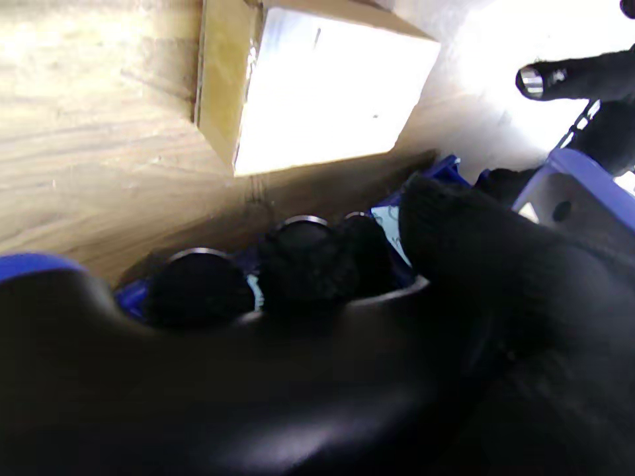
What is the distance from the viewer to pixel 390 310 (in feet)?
0.256

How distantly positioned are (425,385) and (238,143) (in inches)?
5.62

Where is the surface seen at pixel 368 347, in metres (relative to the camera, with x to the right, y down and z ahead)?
(0.010, 0.021, 0.070)

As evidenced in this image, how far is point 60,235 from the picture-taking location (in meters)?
0.205

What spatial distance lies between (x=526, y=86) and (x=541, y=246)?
156mm

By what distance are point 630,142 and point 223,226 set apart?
0.918ft

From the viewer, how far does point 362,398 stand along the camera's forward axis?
0.065m

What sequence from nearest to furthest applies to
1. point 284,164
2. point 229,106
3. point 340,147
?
point 229,106 → point 284,164 → point 340,147

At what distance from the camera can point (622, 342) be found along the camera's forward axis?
5.9cm

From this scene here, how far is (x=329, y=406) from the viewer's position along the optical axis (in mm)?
63

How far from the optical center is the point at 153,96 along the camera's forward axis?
0.182 m

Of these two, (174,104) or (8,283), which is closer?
(8,283)

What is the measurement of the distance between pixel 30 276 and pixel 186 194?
17.6cm

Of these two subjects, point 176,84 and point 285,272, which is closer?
point 285,272

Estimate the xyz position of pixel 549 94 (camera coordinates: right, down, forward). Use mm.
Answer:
(126, -78, 181)

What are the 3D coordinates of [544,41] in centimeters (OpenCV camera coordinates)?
(30.1, -26.1, 44.3)

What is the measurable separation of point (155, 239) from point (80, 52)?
0.401 ft

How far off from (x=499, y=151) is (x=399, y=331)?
2.275 feet

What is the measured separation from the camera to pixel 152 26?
16.1 cm

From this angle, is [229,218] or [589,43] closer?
[229,218]

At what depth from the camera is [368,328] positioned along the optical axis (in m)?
0.074

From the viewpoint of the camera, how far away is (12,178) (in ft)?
0.560

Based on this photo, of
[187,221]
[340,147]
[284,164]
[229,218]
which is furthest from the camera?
[229,218]
